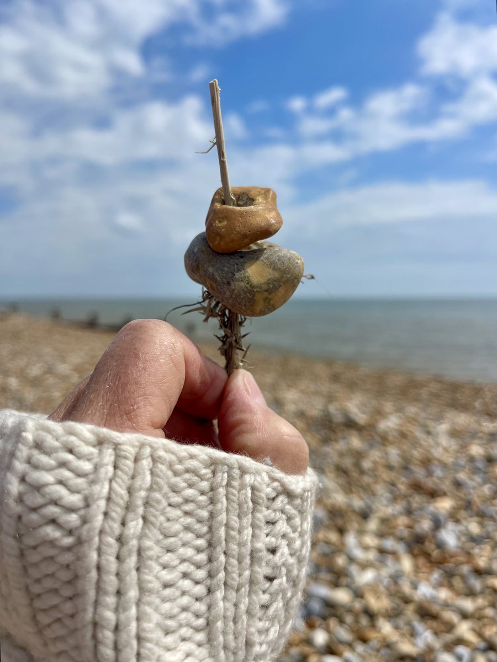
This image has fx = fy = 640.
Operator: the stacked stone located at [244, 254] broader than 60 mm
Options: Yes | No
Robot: No
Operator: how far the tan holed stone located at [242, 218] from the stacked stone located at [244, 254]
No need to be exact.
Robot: 16 mm
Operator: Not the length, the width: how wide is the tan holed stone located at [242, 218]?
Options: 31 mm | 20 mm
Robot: 31 mm
